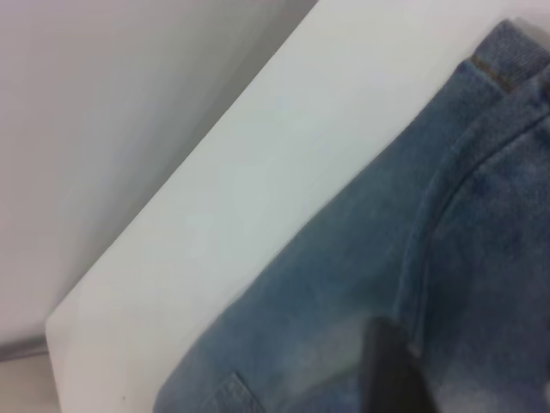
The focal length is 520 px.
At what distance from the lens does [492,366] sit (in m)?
0.207

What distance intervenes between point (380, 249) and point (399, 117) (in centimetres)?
6.3

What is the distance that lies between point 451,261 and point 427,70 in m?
0.083

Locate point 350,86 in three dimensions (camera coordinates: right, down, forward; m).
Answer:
(0.040, -0.063, 0.265)

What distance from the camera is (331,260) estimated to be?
27.2cm

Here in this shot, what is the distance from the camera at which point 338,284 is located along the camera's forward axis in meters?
0.269

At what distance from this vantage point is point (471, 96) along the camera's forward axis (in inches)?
8.49

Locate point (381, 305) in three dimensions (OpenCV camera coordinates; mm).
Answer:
(53, 45, 250)

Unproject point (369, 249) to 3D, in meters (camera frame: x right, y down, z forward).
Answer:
(0.048, 0.019, 0.254)

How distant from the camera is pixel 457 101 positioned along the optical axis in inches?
8.67

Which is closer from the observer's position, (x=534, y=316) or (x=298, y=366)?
(x=534, y=316)

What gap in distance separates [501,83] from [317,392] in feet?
0.590

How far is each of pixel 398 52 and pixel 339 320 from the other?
135 mm

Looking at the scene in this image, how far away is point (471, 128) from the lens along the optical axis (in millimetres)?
211

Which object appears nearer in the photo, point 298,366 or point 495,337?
point 495,337

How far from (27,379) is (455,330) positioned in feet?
2.603

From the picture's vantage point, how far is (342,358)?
0.270 metres

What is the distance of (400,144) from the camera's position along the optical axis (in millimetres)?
243

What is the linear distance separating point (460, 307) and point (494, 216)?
0.041 m

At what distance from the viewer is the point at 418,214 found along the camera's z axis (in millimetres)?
229

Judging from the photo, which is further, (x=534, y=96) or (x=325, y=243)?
(x=325, y=243)
